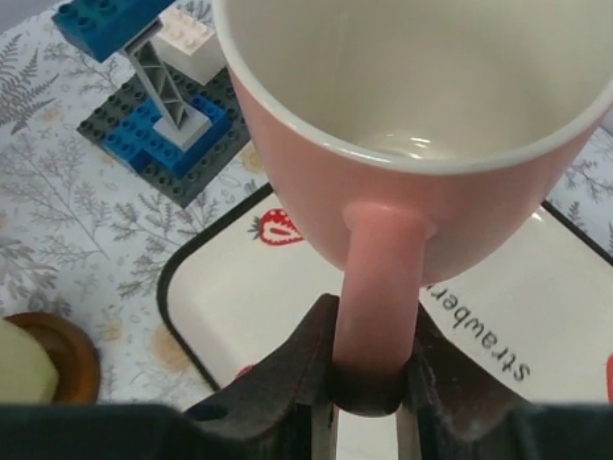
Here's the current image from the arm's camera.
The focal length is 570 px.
the point at <531, 194> depth estimate (centimeters) ... 10.8
Euclidean distance the point at <86, 265> to the point at <584, 61> (centimeters) ... 41.7
distance from the point at <57, 299> to the point at <202, 365> (centimeters) ... 13.4
estimated depth of the point at <202, 365> (centimeters) ... 39.9
greater camera distance (the point at <584, 61>, the point at <86, 265>) ... point at <86, 265>
viewer distance to the point at <343, 430> (centimeters) ... 37.4
depth to the point at <172, 393> (centimeters) ... 40.7
range to the point at <57, 299> (centimeters) ... 45.2
